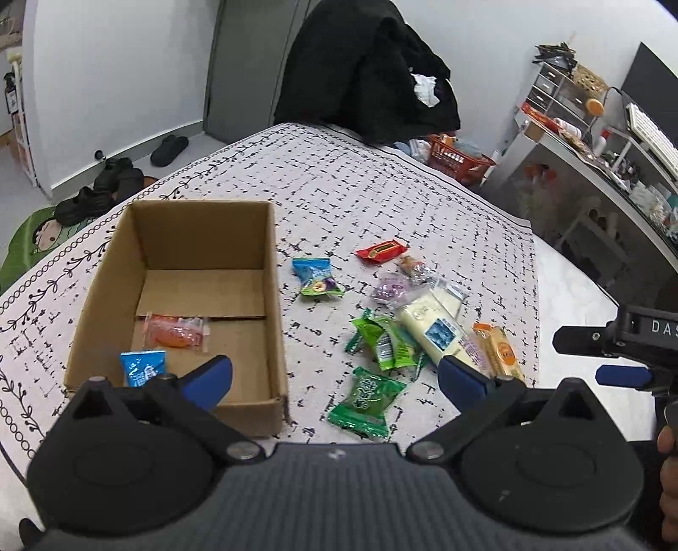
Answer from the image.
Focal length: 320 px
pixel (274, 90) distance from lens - 121.0 cm.
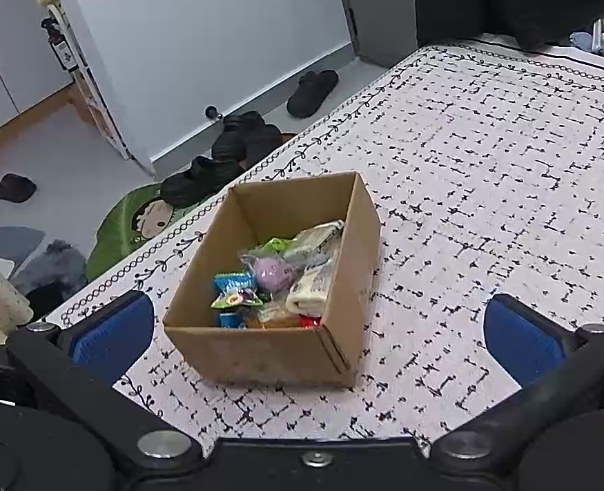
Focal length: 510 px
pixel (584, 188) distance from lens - 52.3 cm.
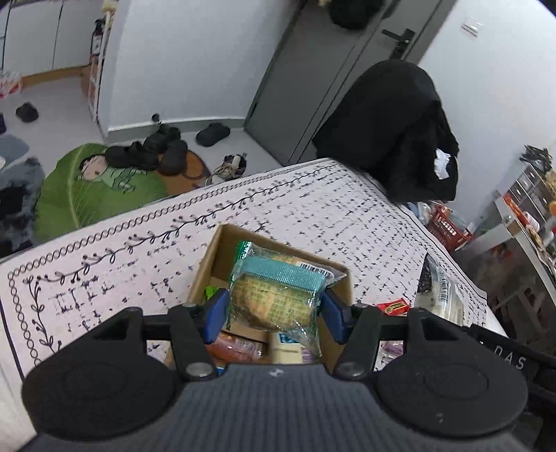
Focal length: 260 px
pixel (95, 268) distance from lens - 25.7 cm.
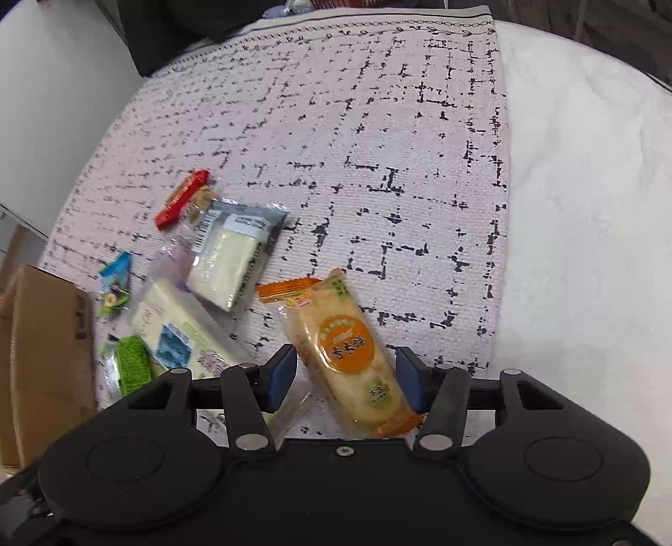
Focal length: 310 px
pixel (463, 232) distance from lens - 18.6 cm.
